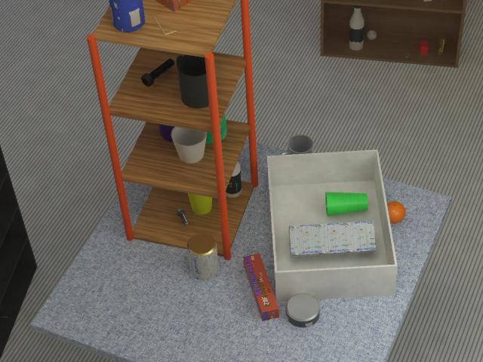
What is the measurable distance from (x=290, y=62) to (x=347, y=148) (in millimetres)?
561

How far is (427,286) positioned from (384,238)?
98.9cm

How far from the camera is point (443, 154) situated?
13.597ft

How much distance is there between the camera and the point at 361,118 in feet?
14.11

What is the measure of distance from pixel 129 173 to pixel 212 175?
212 millimetres

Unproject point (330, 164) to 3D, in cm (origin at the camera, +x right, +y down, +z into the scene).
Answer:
(24.2, -4.4, 290.3)

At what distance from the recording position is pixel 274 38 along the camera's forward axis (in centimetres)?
466.9

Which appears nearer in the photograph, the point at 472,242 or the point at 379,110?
the point at 472,242

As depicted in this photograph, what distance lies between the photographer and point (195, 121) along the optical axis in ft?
8.14

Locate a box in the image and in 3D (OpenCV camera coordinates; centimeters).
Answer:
(261,286), at (5.0, 26.7, 267.9)

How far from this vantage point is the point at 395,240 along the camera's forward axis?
281.1cm

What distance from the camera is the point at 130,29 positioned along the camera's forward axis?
2339mm

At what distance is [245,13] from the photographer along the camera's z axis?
2.51 m

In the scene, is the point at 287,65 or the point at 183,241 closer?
the point at 183,241

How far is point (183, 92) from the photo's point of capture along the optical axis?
2.49 metres

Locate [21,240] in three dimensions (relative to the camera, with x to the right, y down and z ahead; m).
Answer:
(-0.768, 0.210, 3.714)

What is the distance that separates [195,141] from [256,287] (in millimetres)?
407

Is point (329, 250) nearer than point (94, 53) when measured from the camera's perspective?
No
